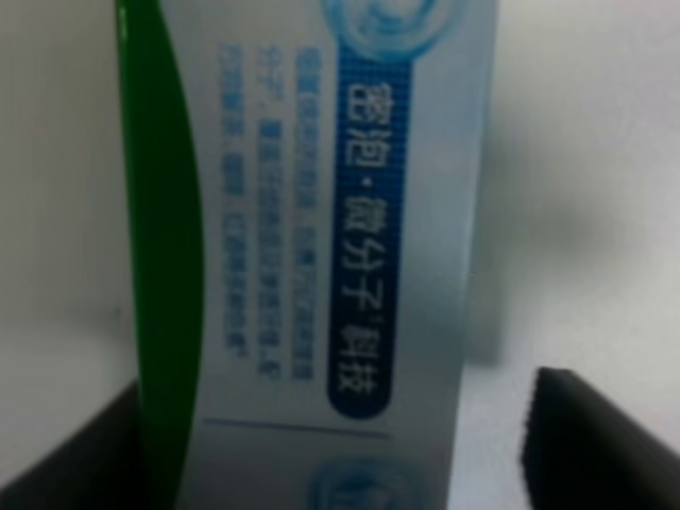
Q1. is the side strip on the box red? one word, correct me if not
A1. green

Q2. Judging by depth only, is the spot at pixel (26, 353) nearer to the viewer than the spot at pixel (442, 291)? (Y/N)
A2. N.

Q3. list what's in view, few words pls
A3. printed box, pale surface, dark gripper tips

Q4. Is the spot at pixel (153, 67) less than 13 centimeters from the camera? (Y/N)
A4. Y.

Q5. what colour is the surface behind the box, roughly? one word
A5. grey

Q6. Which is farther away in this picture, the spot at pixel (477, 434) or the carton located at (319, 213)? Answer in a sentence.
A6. Given the spot at pixel (477, 434) and the carton located at (319, 213), the farther one from the lens is the spot at pixel (477, 434).

